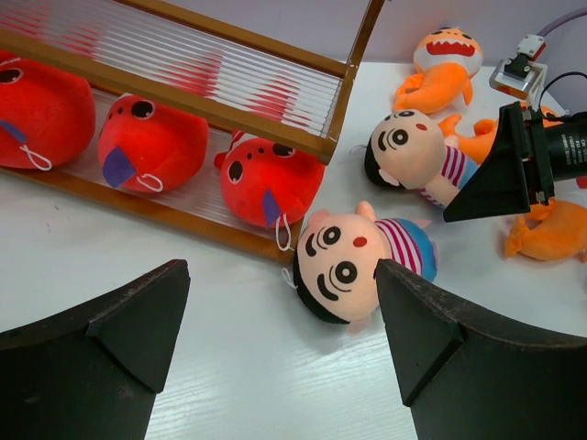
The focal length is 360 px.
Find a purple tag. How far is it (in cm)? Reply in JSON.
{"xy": [271, 211], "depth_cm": 34.3}
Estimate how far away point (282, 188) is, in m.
0.348
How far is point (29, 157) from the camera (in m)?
0.350
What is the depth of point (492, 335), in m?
0.068
